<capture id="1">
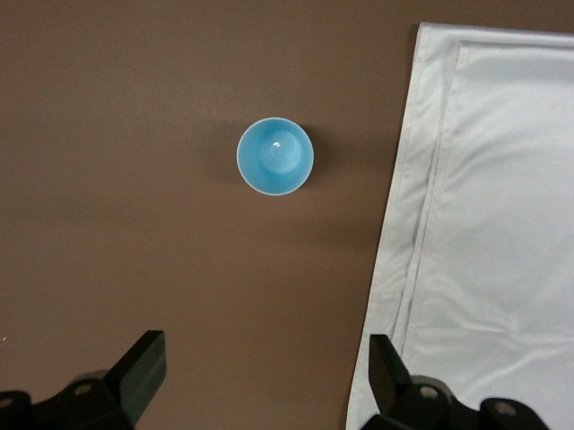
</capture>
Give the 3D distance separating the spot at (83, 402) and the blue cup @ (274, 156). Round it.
~35 cm

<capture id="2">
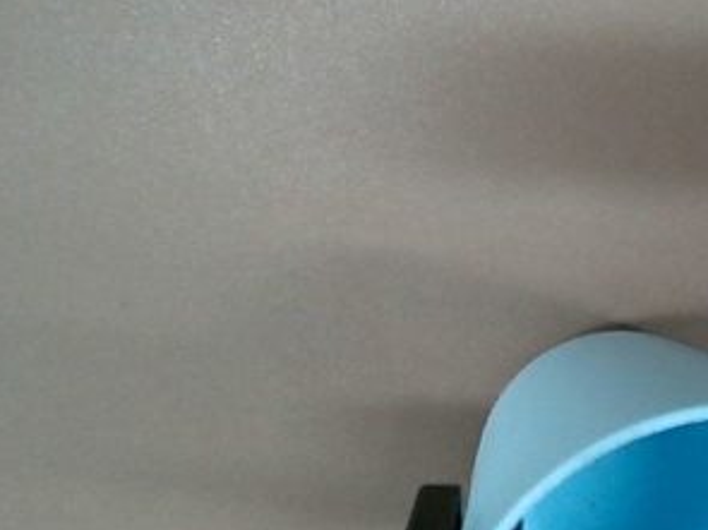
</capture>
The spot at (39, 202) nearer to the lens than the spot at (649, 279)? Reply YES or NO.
NO

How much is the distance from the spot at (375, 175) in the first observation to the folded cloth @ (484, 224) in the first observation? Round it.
~15 cm

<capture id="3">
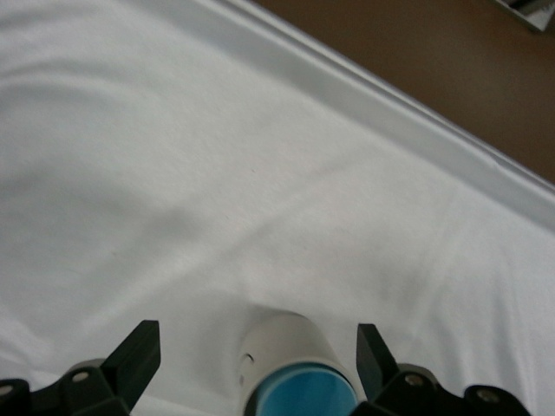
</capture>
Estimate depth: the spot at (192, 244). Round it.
~30 cm

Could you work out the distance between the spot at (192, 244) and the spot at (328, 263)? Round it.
~13 cm

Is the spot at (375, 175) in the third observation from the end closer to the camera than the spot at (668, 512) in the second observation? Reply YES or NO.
NO

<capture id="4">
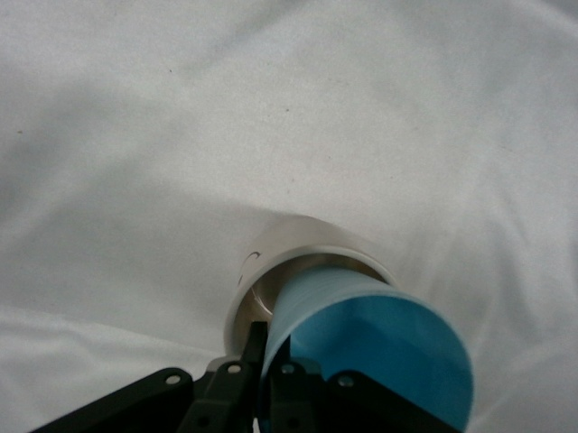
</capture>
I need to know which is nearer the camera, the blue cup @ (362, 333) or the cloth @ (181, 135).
the blue cup

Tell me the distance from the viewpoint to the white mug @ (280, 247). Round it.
~22 cm

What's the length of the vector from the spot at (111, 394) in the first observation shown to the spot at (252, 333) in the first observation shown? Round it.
~39 cm

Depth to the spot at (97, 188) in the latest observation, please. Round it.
~23 cm

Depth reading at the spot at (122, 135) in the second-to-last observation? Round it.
~28 cm

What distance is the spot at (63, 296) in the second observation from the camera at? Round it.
~23 cm

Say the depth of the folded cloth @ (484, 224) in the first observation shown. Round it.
~44 cm

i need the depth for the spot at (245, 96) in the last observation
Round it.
~23 cm

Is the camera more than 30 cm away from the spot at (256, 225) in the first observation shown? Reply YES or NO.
YES

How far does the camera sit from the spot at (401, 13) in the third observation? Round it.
~30 cm

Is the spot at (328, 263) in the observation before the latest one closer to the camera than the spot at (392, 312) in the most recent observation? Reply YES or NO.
NO

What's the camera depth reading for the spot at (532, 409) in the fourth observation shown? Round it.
~30 cm

